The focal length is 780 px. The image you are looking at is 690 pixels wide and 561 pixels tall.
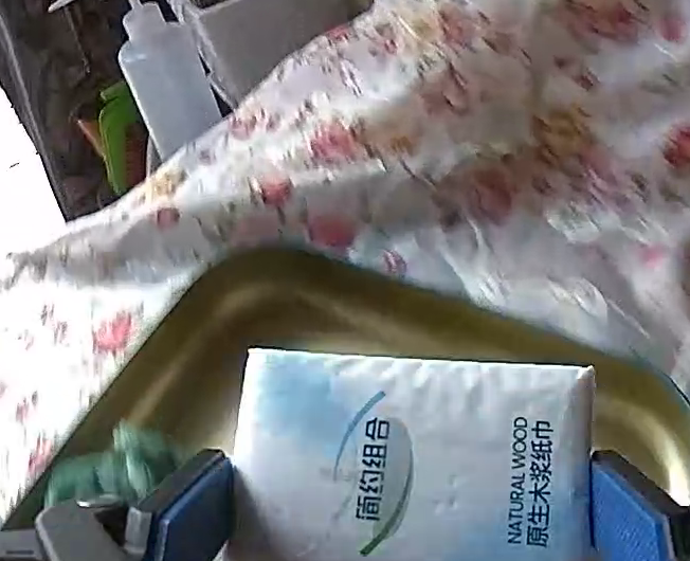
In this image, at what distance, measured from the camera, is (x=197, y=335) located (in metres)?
0.32

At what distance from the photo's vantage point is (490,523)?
123 millimetres

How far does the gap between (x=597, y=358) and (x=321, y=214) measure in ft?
0.48

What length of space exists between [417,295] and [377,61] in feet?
0.44

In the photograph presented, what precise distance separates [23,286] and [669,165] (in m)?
0.33

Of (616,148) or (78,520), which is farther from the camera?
(616,148)

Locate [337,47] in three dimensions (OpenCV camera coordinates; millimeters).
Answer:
(-5, -116, 384)

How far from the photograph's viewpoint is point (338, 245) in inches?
13.78

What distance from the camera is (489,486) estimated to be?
126 millimetres

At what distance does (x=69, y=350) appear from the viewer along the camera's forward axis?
35.8cm

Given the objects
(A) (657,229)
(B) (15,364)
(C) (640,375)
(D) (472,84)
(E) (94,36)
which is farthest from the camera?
(E) (94,36)

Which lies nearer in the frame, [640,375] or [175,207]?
[640,375]

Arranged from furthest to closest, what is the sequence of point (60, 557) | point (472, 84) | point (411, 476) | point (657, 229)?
point (472, 84) → point (657, 229) → point (411, 476) → point (60, 557)

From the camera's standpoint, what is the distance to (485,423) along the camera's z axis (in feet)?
0.42

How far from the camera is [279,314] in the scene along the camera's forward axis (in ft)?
1.07

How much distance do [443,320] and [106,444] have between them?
0.450 ft

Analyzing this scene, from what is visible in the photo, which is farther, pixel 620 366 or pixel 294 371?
pixel 620 366

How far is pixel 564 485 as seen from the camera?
0.407 ft

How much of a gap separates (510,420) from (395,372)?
22 mm

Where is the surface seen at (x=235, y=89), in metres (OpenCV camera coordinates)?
(-0.086, -0.147, 0.597)

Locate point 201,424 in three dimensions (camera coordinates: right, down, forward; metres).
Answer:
(-0.057, 0.057, 0.305)

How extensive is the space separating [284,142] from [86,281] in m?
0.12

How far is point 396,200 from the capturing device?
1.129 ft
